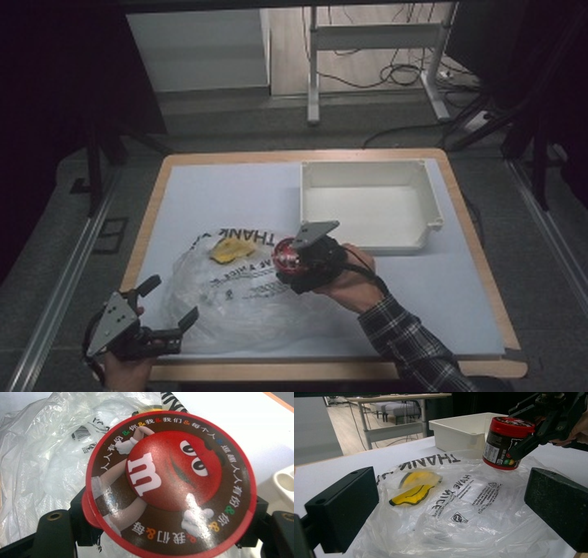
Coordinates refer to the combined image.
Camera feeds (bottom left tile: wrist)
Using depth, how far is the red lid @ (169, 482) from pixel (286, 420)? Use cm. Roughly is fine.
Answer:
36 cm.
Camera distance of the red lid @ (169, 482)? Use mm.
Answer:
52 mm.
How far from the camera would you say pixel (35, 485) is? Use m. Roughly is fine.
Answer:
0.14 m.
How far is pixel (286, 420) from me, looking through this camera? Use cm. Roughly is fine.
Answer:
29 cm.
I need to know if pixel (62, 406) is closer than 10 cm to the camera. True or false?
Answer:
False.
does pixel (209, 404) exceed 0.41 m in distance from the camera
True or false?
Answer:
False.
